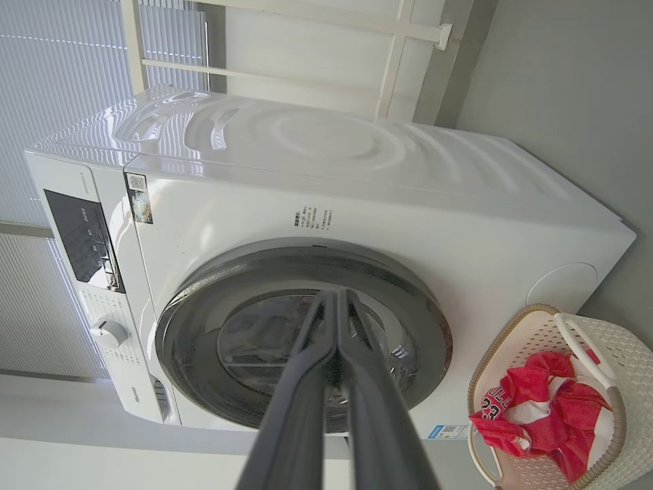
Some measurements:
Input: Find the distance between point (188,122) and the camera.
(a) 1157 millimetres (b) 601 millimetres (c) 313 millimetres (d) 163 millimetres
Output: (b)
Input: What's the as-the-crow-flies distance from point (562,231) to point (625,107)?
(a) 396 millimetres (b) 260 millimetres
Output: (b)
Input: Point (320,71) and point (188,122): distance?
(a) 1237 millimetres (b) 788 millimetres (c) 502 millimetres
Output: (b)
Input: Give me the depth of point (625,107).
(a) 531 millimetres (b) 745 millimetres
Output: (a)
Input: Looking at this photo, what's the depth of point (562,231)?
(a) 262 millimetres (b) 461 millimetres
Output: (b)
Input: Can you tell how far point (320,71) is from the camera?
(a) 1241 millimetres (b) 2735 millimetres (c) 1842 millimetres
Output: (a)
